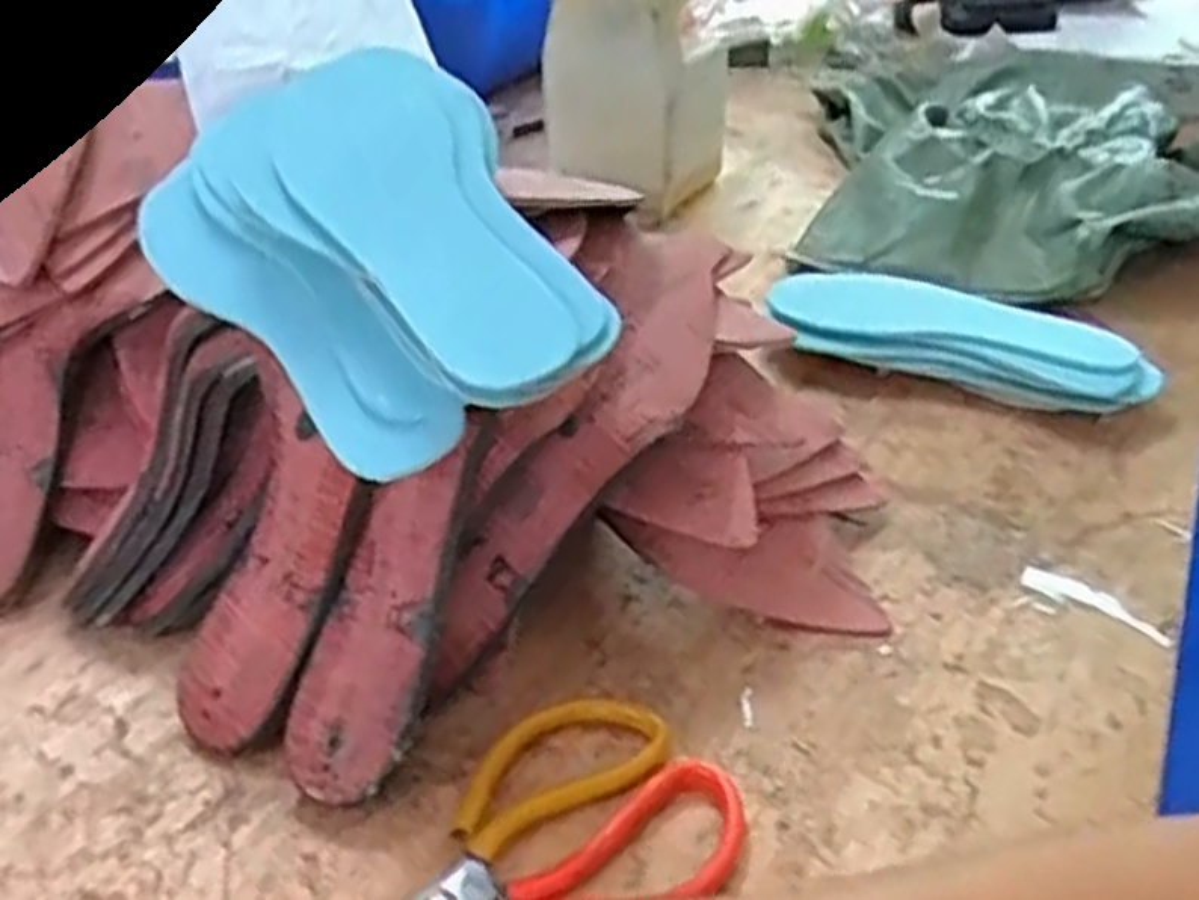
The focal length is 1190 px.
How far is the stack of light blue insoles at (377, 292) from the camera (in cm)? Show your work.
Endpoints: (237, 103), (457, 445)
True size ≈ 16.6 cm
Size in pixels = √((457 - 237)² + (445 - 103)²) = 407 px
Depth = focal length · true size / size in pixels = 1190 · 16.6 / 407 = 48.5 cm
